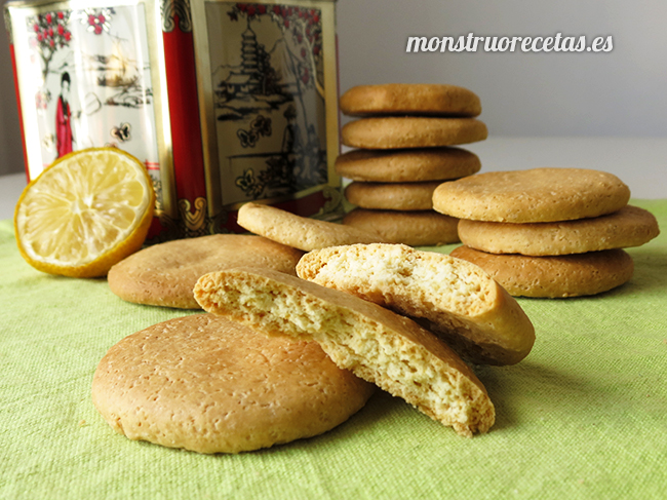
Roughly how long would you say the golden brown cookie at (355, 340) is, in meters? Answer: approx. 0.078m
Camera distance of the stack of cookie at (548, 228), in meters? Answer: approx. 0.335m
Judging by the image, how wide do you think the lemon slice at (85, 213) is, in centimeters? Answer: approx. 5.6cm
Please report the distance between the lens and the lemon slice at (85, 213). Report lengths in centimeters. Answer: approx. 37.3cm
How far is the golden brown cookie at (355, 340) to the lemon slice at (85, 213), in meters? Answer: approx. 0.159m
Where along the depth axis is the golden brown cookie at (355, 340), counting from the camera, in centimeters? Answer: approx. 25.2cm
